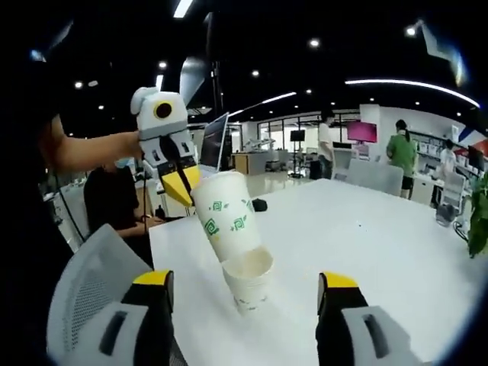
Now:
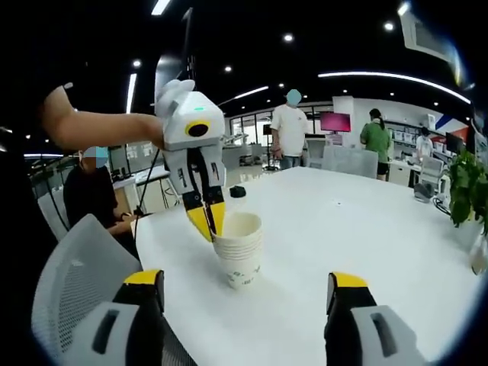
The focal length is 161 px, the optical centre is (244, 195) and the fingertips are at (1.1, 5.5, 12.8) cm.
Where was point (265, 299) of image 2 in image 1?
[268, 323]
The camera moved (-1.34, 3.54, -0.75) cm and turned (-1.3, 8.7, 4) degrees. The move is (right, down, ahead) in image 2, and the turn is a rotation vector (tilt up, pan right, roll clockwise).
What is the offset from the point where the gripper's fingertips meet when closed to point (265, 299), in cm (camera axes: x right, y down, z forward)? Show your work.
In image 1: (268, 323)
Lens distortion: too large to triangulate
Estimated depth ≈ 21.3 cm
Right of the camera ≈ 3.3 cm
Down from the camera ≈ 16.2 cm
Offset = (right, down, depth) − fingertips = (3.3, 16.2, 21.3) − (1.1, 5.5, 12.8) = (2.2, 10.7, 8.5) cm
Would closing now pinch that exact spot? no
